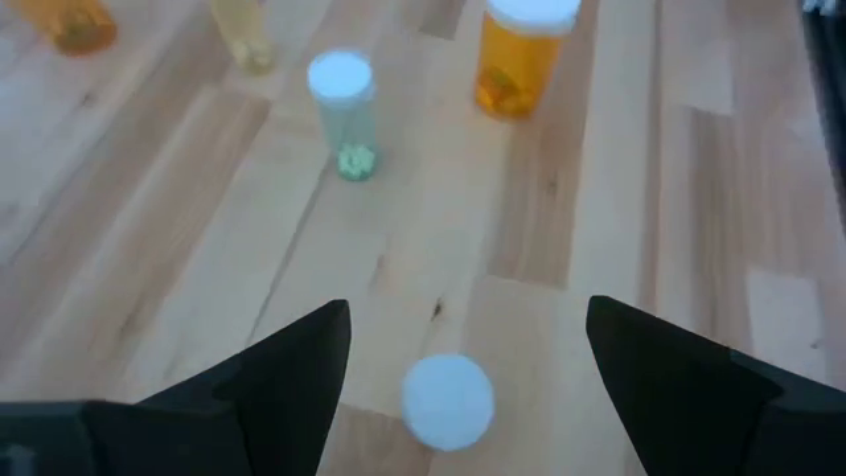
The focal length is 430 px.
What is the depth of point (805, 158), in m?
0.250
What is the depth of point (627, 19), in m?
0.294
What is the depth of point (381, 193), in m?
0.226
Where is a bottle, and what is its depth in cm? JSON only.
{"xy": [526, 25], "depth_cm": 19.1}
